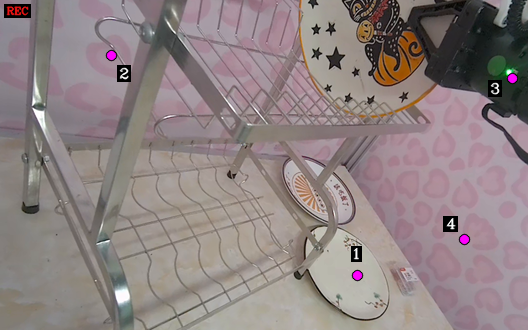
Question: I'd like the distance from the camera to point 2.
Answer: about 537 millimetres

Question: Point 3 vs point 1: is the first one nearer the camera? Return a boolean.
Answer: true

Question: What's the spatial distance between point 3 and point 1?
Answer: about 482 millimetres

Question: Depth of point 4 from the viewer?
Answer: about 704 millimetres

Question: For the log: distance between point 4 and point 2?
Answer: about 776 millimetres

